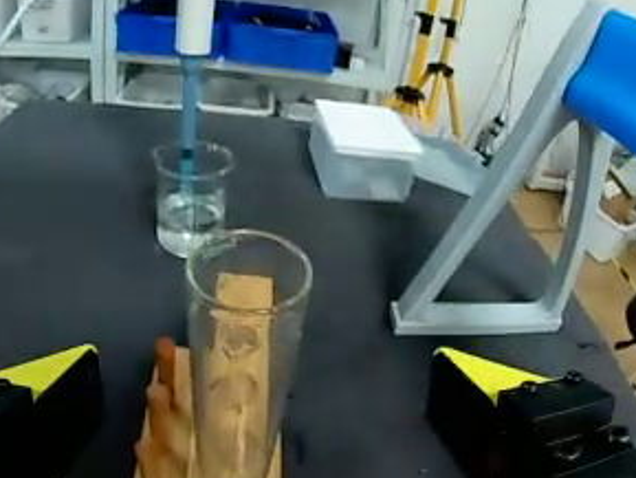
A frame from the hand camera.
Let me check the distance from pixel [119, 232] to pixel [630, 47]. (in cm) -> 41.7 cm.
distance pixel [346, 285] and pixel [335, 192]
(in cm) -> 14.3 cm.
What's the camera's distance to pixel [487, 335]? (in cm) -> 37.0 cm.
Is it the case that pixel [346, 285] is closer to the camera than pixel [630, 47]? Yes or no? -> No.
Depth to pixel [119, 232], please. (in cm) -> 39.4 cm.
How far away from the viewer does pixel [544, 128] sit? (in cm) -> 26.1 cm.
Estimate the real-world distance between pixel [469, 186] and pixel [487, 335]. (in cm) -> 22.4 cm.
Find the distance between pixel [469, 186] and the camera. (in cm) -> 53.7 cm.
